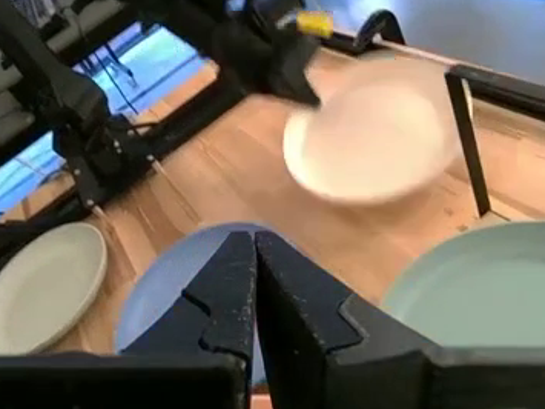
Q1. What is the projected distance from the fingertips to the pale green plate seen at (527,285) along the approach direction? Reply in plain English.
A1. Still 7.0 inches.

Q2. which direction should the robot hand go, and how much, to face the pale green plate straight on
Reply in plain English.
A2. Move 7.8 inches right and 5.2 inches down to align with the pale green plate.

